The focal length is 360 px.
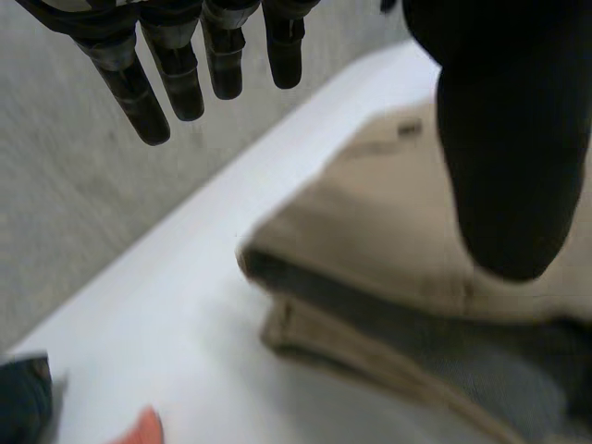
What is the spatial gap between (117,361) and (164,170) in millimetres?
363

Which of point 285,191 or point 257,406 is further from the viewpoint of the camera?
point 285,191

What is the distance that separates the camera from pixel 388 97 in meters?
0.507

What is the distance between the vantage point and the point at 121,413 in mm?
261

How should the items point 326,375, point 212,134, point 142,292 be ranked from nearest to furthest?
point 326,375
point 142,292
point 212,134

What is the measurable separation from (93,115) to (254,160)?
24.9cm

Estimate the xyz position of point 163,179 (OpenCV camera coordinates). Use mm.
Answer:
(-224, -76, 608)

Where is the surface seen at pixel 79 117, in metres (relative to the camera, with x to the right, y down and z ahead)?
(-0.317, -0.156, 0.524)

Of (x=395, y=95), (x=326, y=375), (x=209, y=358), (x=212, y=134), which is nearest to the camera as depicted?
(x=326, y=375)

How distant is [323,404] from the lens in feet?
0.620

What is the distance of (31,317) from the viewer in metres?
0.512

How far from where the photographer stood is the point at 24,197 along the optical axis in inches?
19.45

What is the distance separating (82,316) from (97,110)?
0.987ft

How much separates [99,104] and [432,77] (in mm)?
480

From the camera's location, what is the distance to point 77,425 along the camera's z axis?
276mm

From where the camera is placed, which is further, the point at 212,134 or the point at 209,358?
the point at 212,134

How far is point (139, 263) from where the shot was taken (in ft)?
1.654

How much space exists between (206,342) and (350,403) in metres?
0.135

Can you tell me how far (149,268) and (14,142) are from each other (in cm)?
25.3

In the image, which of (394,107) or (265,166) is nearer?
(394,107)

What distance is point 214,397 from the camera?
0.751ft

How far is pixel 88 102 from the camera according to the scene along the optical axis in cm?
53.0

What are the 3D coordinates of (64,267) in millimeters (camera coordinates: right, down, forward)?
(-343, 63, 531)
